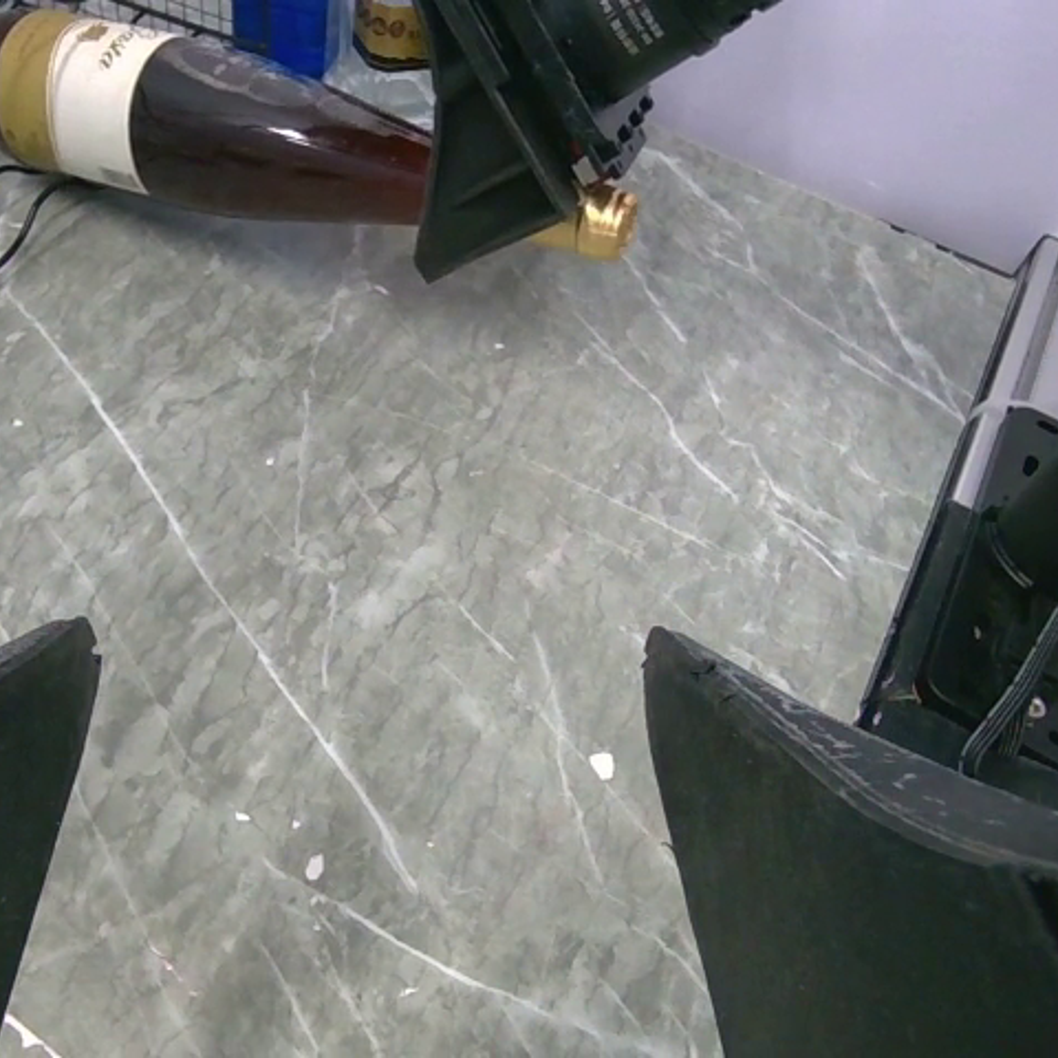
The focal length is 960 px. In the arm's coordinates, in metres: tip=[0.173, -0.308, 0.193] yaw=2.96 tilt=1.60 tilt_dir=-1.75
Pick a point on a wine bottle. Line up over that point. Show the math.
Wine bottle: at (131, 109)
Going straight down, the gripper lands at: (311, 979)
Error right in the image: about -0.108 m
Error up in the image: about 0.329 m
Image right, in the arm's axes = (cos(yaw), sin(yaw)) = (cos(2.96), sin(2.96)) = (-0.984, 0.181)
Image up, in the arm's axes = (-sin(yaw), cos(yaw)) = (-0.181, -0.984)
Move = error right * image right + error up * image up = -0.108 * (-0.984, 0.181) + 0.329 * (-0.181, -0.984) = (0.047, -0.343) m
Goal = tip + move = (0.173, -0.308) + (0.047, -0.343) = (0.220, -0.651) m
Length of the move = sqrt(0.047^2 + (-0.343)^2) = 0.346 m
Lined up to begin with (within 0.02 m)? 0.346 >= 0.02, so no
